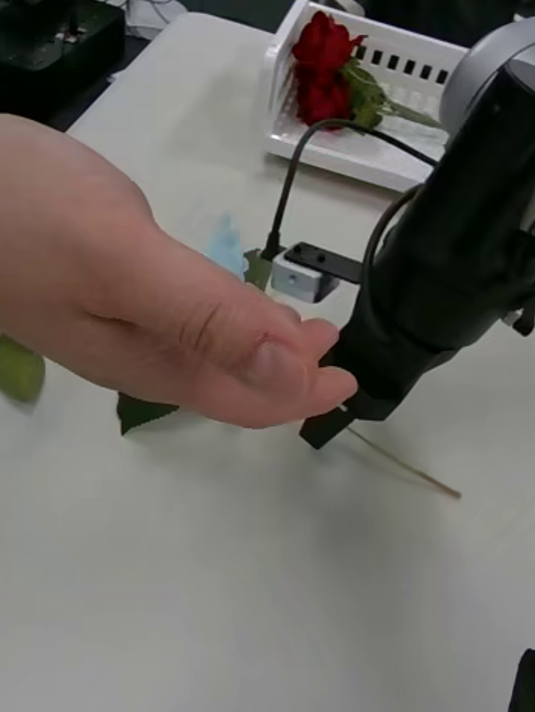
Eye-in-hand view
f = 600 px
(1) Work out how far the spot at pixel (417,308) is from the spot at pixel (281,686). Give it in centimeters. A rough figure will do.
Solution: That's roughly 25 centimeters.
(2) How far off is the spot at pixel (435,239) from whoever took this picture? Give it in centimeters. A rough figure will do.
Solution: The camera is 32 centimeters from the spot at pixel (435,239).
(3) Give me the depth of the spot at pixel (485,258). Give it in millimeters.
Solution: It's about 310 millimeters away.
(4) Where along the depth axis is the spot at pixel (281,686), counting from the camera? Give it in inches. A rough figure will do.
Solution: It's about 14 inches away.
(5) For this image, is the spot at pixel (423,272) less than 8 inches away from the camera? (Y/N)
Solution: N
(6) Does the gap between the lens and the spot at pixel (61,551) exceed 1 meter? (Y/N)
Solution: N
